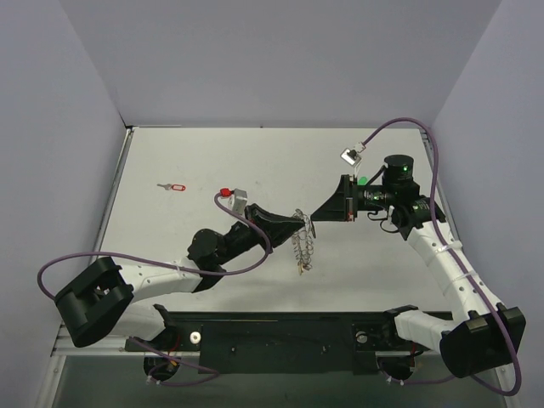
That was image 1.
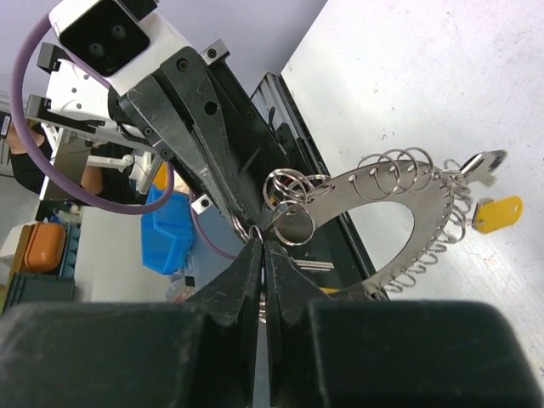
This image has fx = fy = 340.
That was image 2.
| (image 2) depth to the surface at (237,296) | 81 millimeters. |
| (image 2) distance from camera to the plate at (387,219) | 446 millimeters. |
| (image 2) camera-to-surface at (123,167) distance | 1476 millimeters. |
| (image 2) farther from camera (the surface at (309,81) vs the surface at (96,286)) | The surface at (96,286). |
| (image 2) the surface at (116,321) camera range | 32 millimeters. |
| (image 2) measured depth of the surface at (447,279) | 364 millimeters. |
